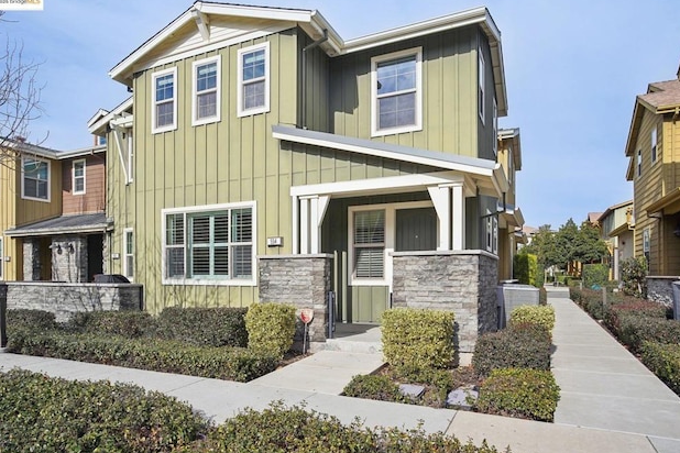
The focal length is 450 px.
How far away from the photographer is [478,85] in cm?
915

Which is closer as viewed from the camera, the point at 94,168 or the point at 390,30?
the point at 390,30

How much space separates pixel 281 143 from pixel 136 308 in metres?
5.23

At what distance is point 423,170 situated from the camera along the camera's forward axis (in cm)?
776

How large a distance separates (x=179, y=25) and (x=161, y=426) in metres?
9.16

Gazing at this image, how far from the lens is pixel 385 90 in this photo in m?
9.86

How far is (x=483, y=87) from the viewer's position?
9.89 m

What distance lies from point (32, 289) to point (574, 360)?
12060mm

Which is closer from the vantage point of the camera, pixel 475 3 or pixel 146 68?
pixel 475 3

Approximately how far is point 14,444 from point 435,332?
474 centimetres

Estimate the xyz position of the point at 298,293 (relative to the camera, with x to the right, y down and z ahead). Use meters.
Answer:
(-0.73, 1.18, 8.08)

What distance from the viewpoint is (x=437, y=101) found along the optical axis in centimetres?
932

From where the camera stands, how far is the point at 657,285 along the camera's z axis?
11.3 metres

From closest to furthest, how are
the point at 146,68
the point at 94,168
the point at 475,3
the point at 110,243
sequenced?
1. the point at 475,3
2. the point at 146,68
3. the point at 110,243
4. the point at 94,168

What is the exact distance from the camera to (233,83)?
9.86m

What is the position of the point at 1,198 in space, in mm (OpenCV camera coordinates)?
(-12166, -1009, 16357)

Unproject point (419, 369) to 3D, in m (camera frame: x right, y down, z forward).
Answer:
(1.04, 1.86, 5.90)

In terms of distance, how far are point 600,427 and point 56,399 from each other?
16.2 ft

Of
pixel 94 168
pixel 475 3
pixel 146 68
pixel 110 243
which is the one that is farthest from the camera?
pixel 94 168

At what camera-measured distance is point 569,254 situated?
36.5 m

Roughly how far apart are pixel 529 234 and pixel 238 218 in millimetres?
53150

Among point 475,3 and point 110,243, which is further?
point 110,243

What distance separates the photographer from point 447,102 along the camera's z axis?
363 inches
